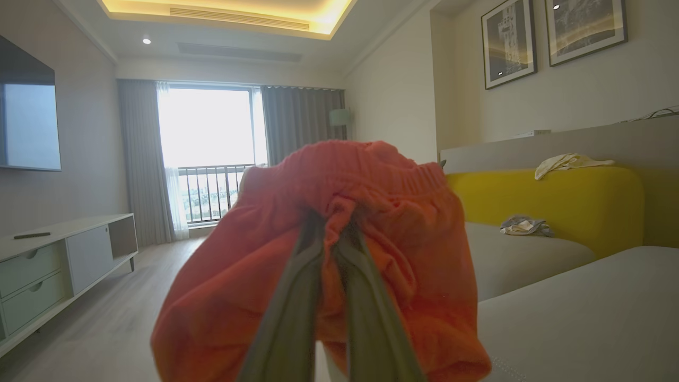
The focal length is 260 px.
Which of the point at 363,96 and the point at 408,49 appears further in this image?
the point at 363,96

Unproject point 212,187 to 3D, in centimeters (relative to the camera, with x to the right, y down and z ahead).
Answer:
(-157.7, 5.3, 330.0)

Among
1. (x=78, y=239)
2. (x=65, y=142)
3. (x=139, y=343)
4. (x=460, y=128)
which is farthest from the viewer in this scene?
(x=460, y=128)

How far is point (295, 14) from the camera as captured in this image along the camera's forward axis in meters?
2.519

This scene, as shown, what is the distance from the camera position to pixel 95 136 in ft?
7.259

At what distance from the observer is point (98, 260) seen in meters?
1.470

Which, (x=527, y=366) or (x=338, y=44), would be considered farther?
(x=338, y=44)

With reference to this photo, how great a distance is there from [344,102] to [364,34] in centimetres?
120.8

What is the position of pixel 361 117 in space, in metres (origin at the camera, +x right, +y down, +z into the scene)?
(0.330, -0.919, 3.652)

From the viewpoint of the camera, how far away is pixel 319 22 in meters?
2.649

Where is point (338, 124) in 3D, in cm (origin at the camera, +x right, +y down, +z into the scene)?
(1.3, -86.3, 386.7)

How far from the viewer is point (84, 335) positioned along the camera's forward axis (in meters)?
1.169

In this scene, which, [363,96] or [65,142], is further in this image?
[363,96]

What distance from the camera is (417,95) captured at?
257.6cm

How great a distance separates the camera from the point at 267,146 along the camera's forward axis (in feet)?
11.520

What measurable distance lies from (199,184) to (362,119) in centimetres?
228.8

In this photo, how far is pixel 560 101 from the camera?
65.66 inches

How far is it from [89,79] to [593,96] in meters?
3.772

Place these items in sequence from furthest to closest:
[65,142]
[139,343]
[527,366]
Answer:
[65,142] > [139,343] > [527,366]

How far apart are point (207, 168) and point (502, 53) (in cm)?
328.1

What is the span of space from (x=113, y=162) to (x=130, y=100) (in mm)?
776

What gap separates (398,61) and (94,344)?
316.9 cm

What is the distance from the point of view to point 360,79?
11.765 ft
